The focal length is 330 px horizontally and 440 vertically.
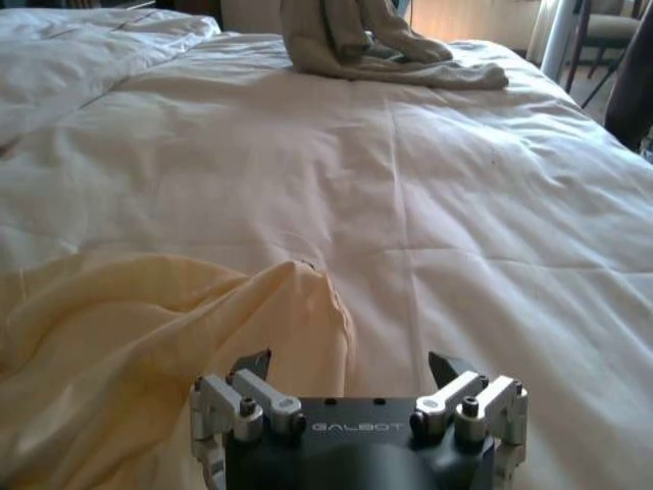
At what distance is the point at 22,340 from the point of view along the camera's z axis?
27.3cm

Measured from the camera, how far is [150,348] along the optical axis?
236 millimetres

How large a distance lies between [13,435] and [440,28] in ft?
13.134

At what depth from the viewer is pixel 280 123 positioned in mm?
595

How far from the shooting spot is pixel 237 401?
12.9cm

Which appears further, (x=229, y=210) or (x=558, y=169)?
(x=558, y=169)

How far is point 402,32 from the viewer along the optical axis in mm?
888

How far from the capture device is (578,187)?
0.446m

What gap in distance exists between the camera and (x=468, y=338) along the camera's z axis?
0.274m

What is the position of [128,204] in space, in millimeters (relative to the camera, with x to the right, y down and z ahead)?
(-256, -44, 415)

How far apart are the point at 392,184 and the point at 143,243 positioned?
0.999 ft

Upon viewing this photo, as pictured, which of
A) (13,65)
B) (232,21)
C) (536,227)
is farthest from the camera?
(232,21)

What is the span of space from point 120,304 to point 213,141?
297mm

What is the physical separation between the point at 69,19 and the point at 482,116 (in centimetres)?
108.1

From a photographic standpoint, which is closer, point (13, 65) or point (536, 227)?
point (536, 227)

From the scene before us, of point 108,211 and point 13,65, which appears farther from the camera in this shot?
point 13,65

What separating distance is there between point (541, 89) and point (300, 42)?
23.24 inches

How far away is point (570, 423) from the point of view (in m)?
0.229

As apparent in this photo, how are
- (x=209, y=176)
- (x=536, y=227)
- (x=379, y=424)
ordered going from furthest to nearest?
(x=209, y=176), (x=536, y=227), (x=379, y=424)

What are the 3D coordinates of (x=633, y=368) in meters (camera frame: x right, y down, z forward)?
(0.236, 0.068, 0.259)

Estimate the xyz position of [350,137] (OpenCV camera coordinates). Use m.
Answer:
(0.032, -0.143, 0.554)

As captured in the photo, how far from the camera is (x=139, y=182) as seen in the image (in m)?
0.450

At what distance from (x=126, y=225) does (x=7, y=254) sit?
10.8 cm
